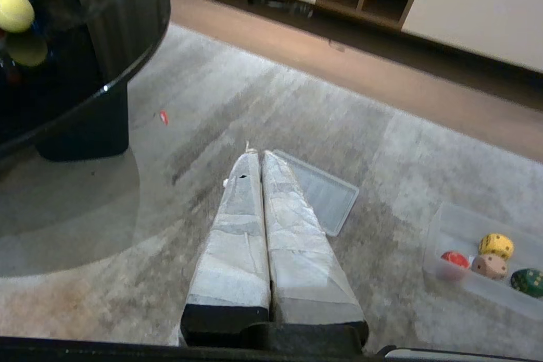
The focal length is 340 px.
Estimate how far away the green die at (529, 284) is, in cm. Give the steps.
True span ≈ 5.7 cm
Edge pixels: (526, 293), (536, 269)
Span in the image = sqrt((536 - 526)^2 + (293 - 269)^2) = 26 px
Distance = focal length * true span / span in the image = 340 * 5.7 / 26 = 74.5 cm
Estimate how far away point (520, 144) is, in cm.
109.4
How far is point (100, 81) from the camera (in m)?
0.49
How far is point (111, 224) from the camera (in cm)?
83.5
